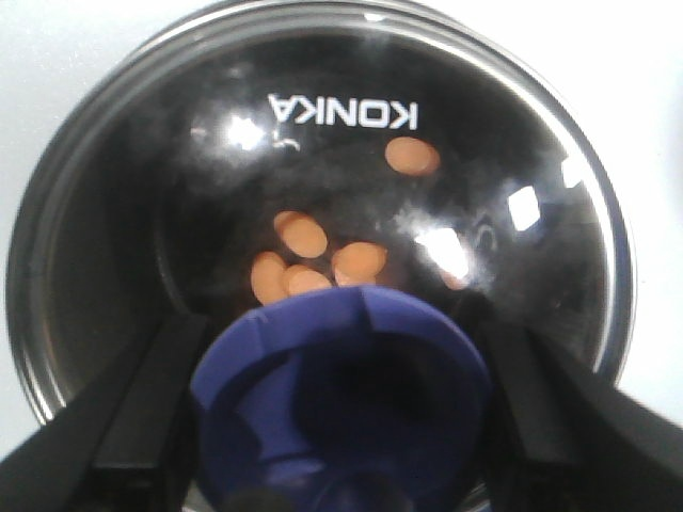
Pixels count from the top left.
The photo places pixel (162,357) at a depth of 94 millimeters.
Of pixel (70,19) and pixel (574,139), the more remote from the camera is pixel (70,19).
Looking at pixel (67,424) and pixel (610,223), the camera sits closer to pixel (67,424).
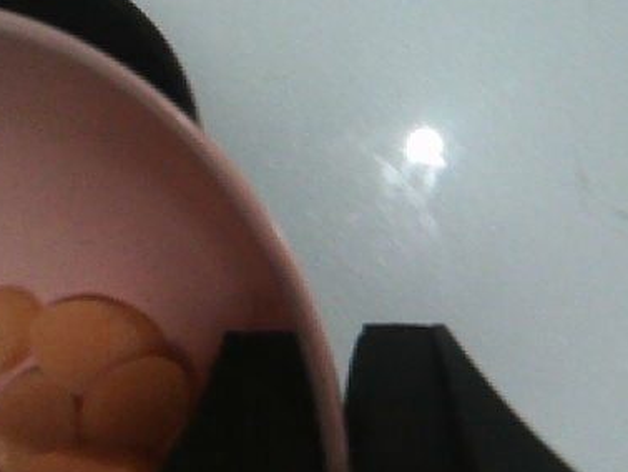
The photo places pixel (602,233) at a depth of 317 millimeters.
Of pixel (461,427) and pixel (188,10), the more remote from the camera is pixel (188,10).
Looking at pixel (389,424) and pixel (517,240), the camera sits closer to pixel (389,424).
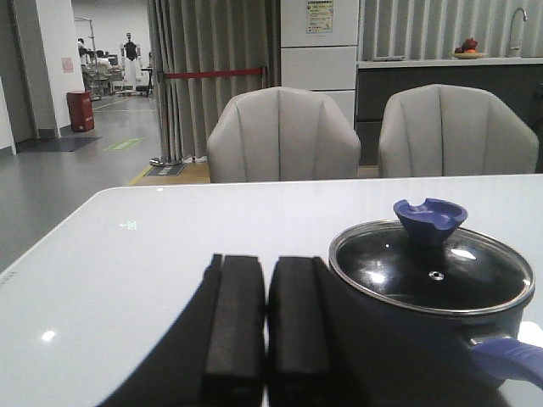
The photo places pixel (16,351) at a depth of 411 millimeters.
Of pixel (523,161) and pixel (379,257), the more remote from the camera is pixel (523,161).
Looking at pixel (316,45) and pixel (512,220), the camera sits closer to pixel (512,220).
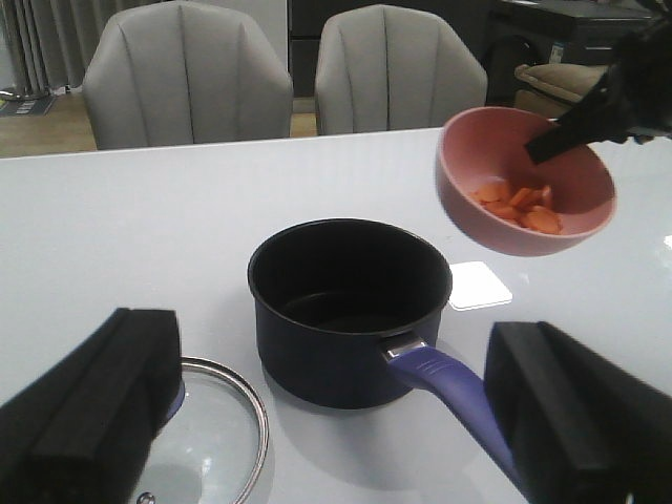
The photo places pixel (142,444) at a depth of 93 millimeters.
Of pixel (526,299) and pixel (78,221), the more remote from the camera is pixel (78,221).
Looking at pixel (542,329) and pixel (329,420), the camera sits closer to pixel (542,329).
